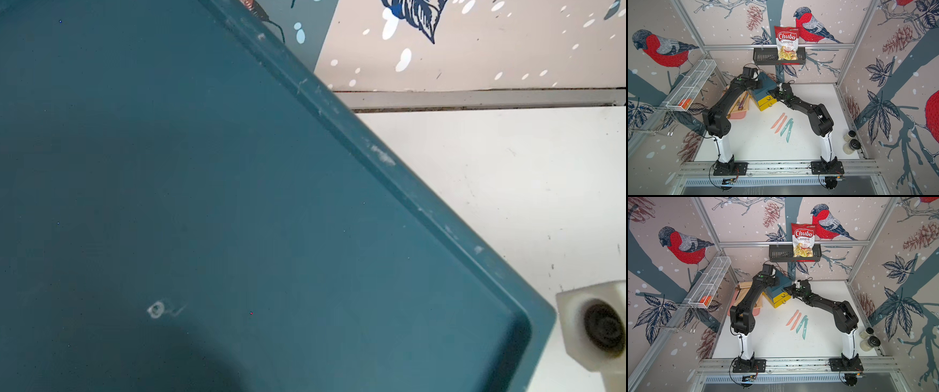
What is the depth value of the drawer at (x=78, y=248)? 8.9 cm.
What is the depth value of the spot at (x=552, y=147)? 54.6 cm.
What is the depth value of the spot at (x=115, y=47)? 11.2 cm.
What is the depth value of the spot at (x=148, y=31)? 11.8 cm.
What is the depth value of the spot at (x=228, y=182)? 11.2 cm.
